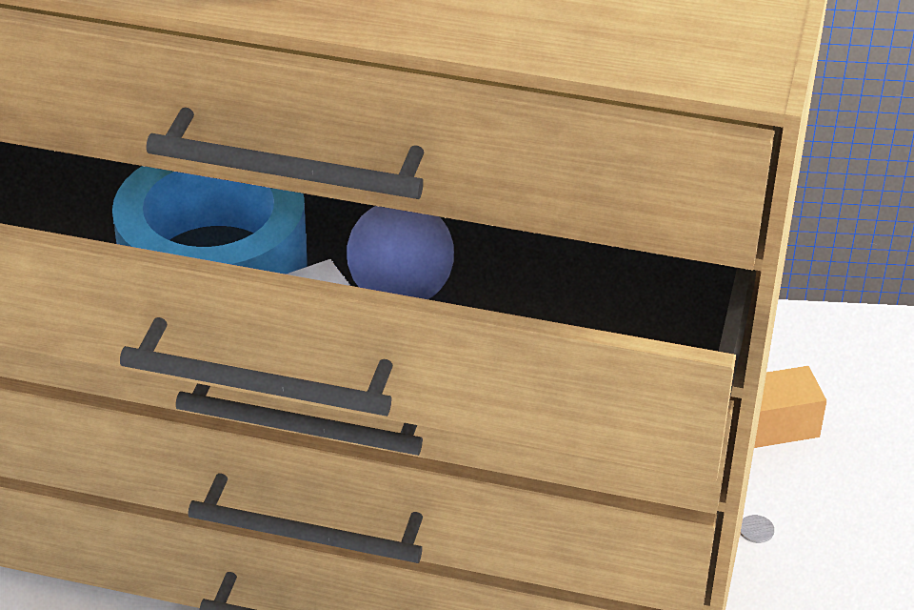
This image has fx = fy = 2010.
How far does the ball at <400, 253> lie from the point of view of this shot (feet)? Tell me briefly.
Answer: Somewhere near 3.7 feet.
How far do you reckon the coin at <757, 529> is from the spot at <615, 457> (feet)? Tell me briefly.
Answer: Around 1.3 feet, point to point.
What depth does the camera see the coin at <757, 529> at (feet)? Tell me briefly.
Answer: 4.7 feet.
So how far away from us is the spot at <688, 531> in this picture (feet)? Tell me briefly.
Answer: Around 3.9 feet.
